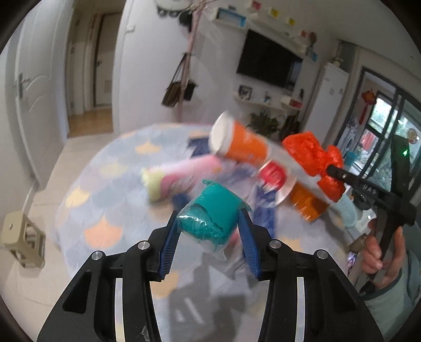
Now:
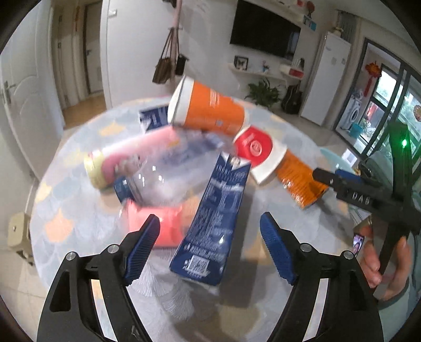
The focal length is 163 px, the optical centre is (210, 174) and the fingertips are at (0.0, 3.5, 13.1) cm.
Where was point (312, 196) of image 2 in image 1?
[316, 213]
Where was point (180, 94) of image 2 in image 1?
[226, 131]
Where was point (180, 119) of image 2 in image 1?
[224, 151]
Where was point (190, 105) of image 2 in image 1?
[233, 140]
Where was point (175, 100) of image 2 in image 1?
[218, 134]
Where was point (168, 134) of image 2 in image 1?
[213, 161]
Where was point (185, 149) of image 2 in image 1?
[229, 175]
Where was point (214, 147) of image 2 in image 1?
[249, 175]
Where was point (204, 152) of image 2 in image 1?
[243, 179]
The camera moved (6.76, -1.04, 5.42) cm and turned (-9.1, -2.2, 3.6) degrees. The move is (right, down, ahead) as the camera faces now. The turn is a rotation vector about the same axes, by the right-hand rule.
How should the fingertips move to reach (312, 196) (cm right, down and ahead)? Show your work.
Match in image 1: (316, 213)
Lens distortion: too large to triangulate
Estimated depth ≈ 20.9 cm
Right of the camera ≈ 15.5 cm
Down from the camera ≈ 3.3 cm
From the fingertips = (right, down, depth) − fingertips = (15.5, 3.3, 20.9) − (0.0, 3.5, 13.1) = (15.5, -0.2, 7.8) cm
Between the fingers? no
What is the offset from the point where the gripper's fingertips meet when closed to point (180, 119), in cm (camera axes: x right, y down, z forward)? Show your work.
Match in image 1: (224, 151)
Lens distortion: small
Without the rotation = (224, 151) rotated by (9.1, 2.2, -3.6) degrees = (229, 123)
Parallax in x = 229 − 180 = 49 px
Pixels from centre = 229 − 210 = 19 px
Depth = (focal length × move right − pixels from centre × move ahead) / parallax = (163 × 6.76 − 19 × 5.42) / 49 = (1101.88 − 102.98) / 49 = 998.9 / 49 = 20.4 cm
Right of the camera ≈ -3.9 cm
Down from the camera ≈ -7.2 cm
From the fingertips = (right, down, depth) − fingertips = (-3.9, -7.2, 20.4) − (0.0, 3.5, 13.1) = (-3.9, -10.7, 7.3) cm
Between the fingers? no
